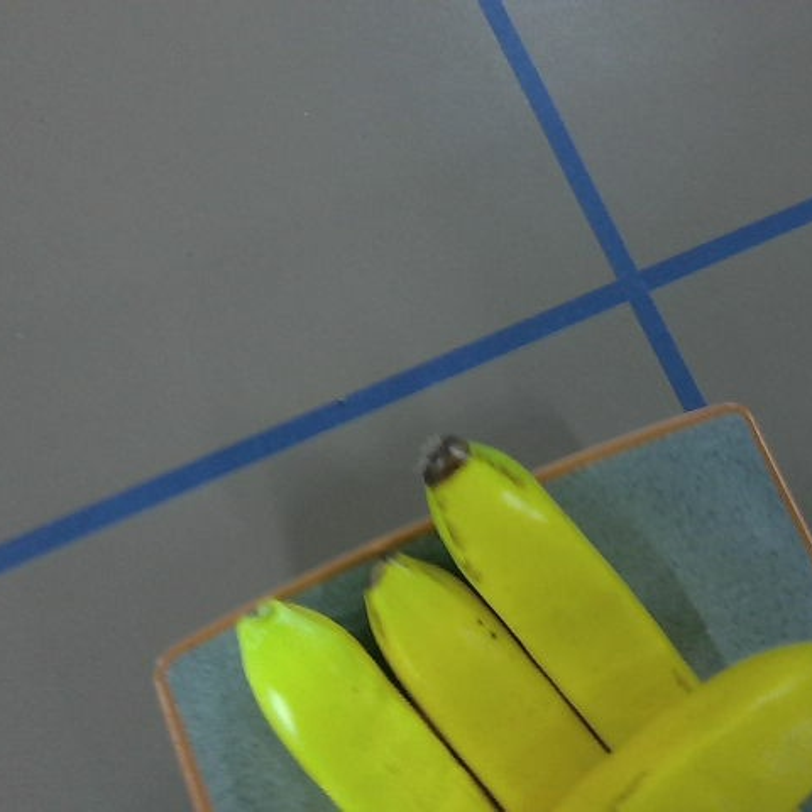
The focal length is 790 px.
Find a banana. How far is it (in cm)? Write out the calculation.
Location: (329, 702)
Opposite edges: (303, 768), (397, 688)
Size in pixels = √((397 − 303)² + (768 − 688)²) = 123 px
Real size ≈ 3.3 cm
Depth = focal length × real size ÷ size in pixels = 790 × 3.3 ÷ 123 = 21.2 cm
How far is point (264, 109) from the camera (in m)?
0.332
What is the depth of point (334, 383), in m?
0.315
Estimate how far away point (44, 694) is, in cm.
28.3
